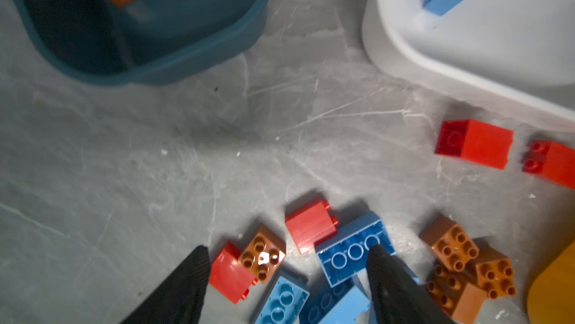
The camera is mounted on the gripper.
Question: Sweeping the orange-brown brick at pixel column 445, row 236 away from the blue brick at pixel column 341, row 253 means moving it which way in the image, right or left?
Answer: Right

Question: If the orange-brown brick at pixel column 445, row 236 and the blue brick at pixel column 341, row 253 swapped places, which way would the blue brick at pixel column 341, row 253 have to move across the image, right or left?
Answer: Right

